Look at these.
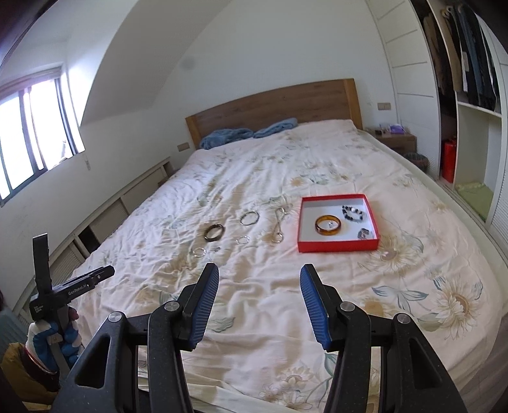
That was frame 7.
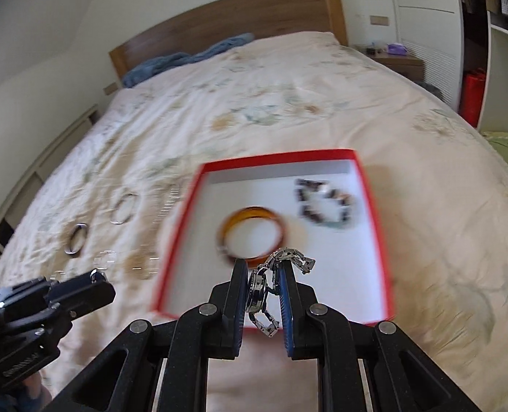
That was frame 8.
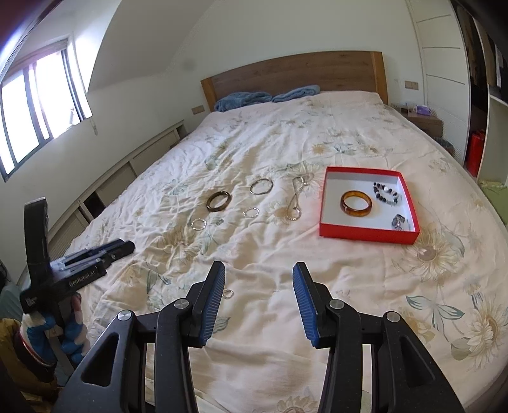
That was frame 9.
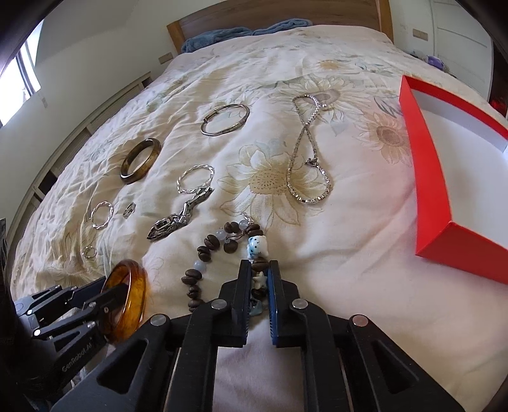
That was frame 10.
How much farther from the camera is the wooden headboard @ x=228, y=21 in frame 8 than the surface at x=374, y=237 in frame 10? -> 1.10 m
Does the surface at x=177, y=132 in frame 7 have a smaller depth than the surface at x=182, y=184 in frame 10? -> no
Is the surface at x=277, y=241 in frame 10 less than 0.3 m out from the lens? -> yes
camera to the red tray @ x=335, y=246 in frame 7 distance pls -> ~0.43 m
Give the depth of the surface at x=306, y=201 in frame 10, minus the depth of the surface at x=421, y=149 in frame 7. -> -1.19 m
